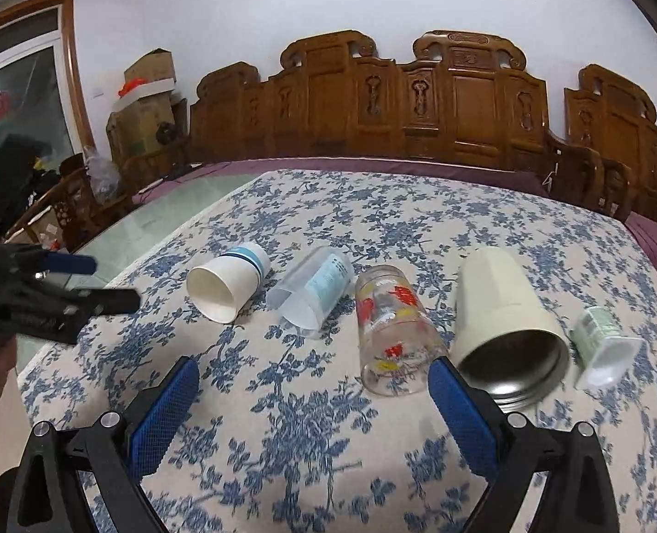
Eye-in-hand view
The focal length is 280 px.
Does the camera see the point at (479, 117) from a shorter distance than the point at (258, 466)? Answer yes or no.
No
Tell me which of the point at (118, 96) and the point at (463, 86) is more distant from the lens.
The point at (118, 96)
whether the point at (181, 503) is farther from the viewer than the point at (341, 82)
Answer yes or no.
No
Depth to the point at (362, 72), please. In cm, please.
111.4 cm
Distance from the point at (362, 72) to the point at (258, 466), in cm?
145.1 cm
